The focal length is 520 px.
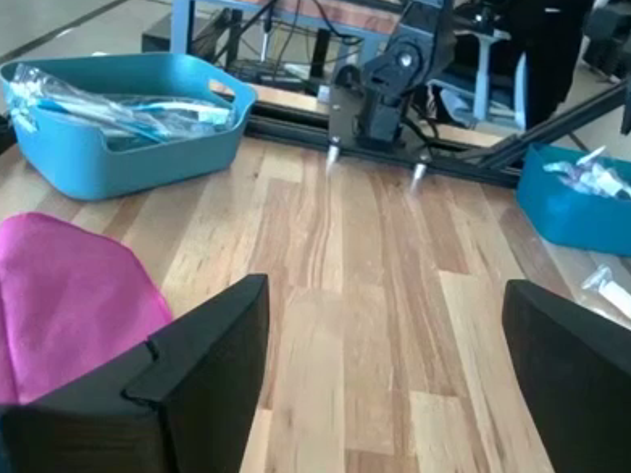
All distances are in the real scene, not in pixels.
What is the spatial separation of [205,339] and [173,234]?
1.234ft

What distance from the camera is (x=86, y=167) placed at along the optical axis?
1.396 feet

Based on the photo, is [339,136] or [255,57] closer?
[339,136]

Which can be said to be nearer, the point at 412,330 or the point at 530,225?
the point at 412,330

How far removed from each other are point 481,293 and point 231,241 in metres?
0.222

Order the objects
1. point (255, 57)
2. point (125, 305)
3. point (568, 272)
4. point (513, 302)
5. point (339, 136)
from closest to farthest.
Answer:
point (513, 302) < point (125, 305) < point (568, 272) < point (339, 136) < point (255, 57)

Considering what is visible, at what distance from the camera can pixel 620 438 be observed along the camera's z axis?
0.069 metres

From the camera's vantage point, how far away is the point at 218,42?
2397mm

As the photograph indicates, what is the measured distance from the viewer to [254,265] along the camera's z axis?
428 millimetres

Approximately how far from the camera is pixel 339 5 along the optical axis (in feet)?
5.167

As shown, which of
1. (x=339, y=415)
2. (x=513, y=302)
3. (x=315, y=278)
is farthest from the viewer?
(x=315, y=278)

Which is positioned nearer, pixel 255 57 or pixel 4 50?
pixel 255 57

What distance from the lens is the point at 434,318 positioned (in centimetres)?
41.3

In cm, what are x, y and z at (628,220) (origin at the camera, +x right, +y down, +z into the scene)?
(32.7, -1.7, 52.7)

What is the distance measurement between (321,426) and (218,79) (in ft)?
1.305

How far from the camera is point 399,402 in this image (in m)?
0.337

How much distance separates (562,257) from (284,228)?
0.960 ft

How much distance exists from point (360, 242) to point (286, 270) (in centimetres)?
8.9

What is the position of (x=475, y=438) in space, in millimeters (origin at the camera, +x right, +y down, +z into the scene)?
(100, 126, 325)

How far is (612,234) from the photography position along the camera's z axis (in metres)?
0.540

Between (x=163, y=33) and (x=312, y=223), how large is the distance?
1970mm

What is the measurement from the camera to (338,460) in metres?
0.295

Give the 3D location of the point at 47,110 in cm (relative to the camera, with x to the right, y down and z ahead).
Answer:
(-21.1, -10.0, 41.9)
